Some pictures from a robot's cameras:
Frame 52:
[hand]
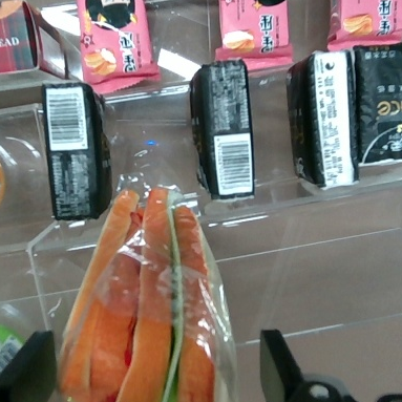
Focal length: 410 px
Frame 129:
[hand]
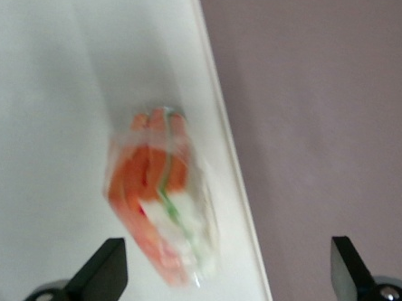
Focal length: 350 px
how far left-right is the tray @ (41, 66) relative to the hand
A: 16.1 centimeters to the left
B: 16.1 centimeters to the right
A: 16.1 centimeters to the left
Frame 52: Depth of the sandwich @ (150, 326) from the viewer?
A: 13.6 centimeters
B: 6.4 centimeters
A: 13.6 centimeters
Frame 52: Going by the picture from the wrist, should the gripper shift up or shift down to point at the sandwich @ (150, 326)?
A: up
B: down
A: up
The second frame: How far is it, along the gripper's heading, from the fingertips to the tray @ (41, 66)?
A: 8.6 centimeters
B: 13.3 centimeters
B: 13.3 centimeters
